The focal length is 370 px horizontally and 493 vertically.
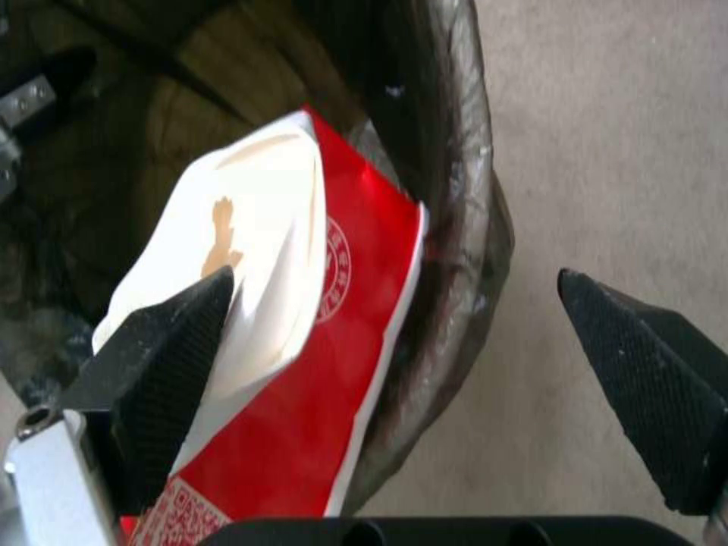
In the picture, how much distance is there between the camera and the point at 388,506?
1.198ft

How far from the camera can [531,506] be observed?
0.328 m

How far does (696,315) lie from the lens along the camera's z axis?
0.347 meters

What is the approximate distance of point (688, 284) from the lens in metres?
0.358

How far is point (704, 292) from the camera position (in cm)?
35.2
